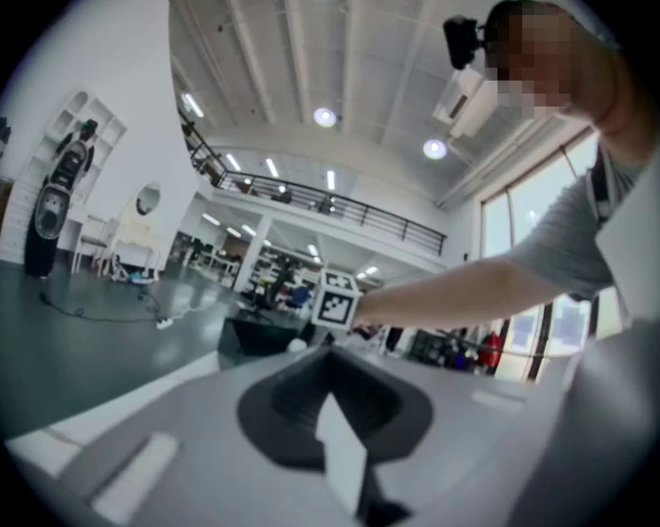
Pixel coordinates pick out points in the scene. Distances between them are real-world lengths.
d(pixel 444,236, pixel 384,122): 13 ft.
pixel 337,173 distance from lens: 20 ft.
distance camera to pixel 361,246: 14 ft.
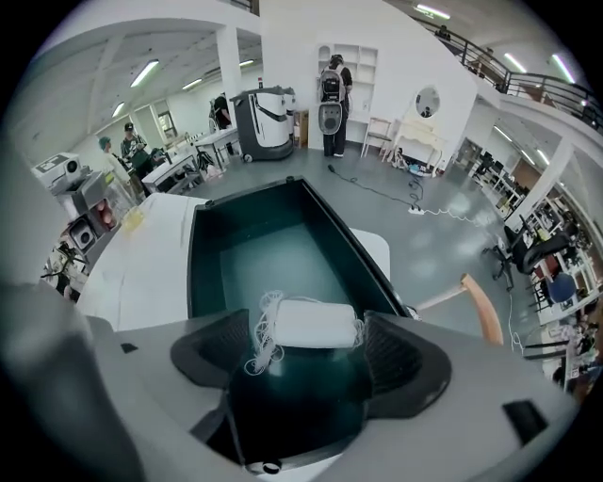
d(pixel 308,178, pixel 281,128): 3 ft.
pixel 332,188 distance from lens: 5 ft.
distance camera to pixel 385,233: 4 ft.
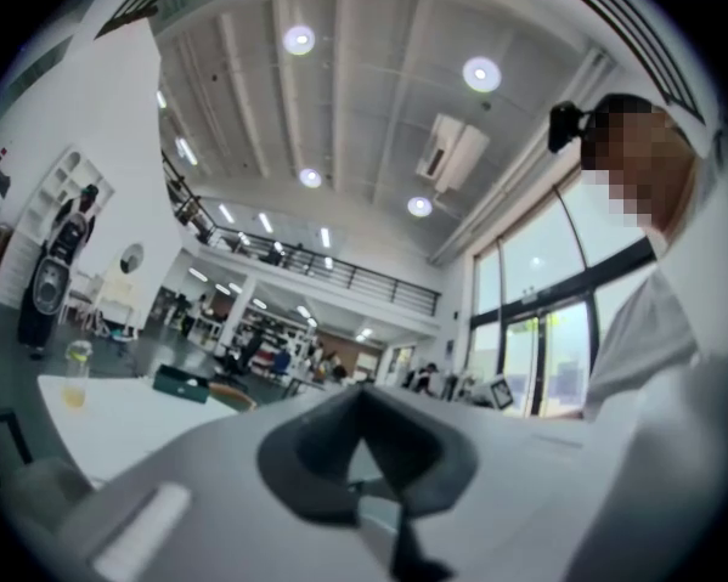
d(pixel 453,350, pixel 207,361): 17 ft.
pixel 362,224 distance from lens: 18 ft.
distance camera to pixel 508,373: 8 ft.
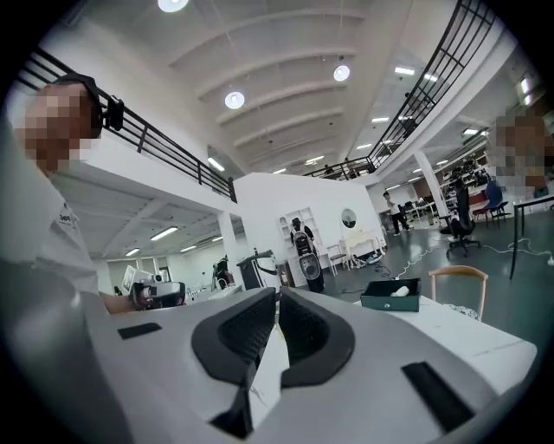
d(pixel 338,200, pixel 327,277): 7 ft.
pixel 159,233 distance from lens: 9 ft.
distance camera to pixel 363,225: 11 ft.
